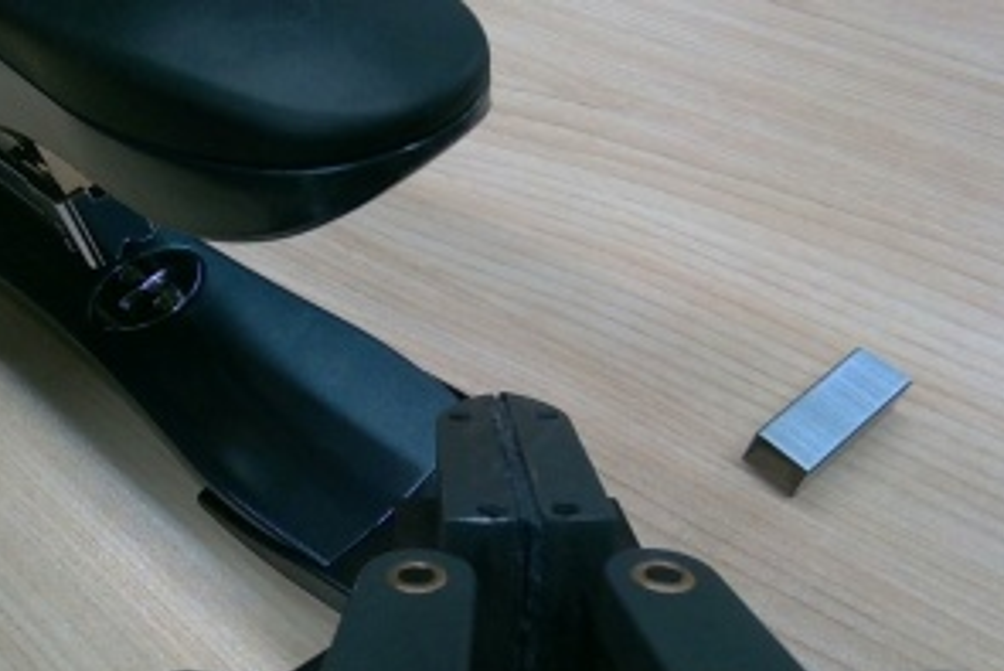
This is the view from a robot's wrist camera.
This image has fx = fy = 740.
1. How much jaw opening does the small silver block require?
12 mm.
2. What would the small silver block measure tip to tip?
35 mm.
